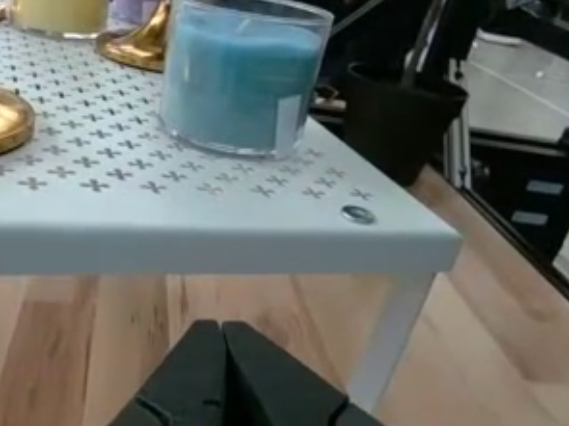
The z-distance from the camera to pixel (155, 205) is 15.9 cm.
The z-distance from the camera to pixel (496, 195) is 82.1 cm.
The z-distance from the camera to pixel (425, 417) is 35.1 cm.
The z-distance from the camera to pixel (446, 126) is 69.5 cm.
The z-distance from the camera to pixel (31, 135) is 18.0 cm.
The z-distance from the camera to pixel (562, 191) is 81.5 cm.
